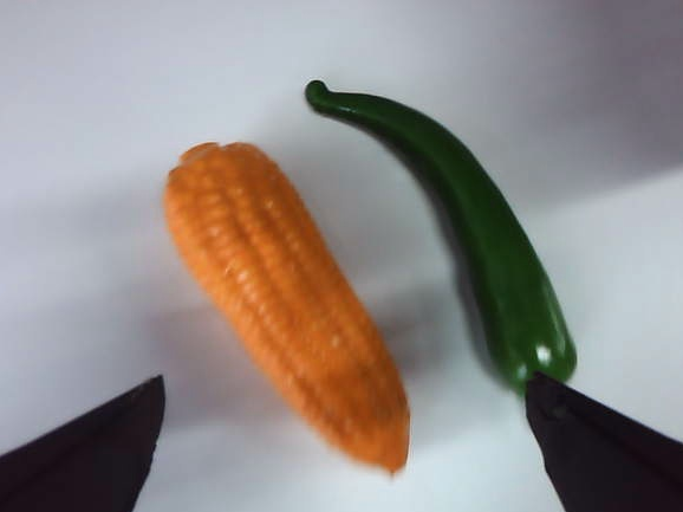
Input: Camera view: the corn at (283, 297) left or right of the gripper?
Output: left
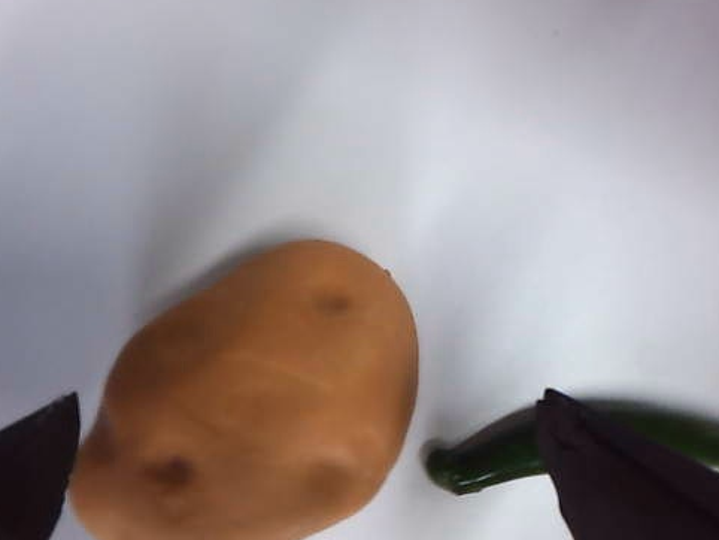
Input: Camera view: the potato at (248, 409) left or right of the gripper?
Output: left
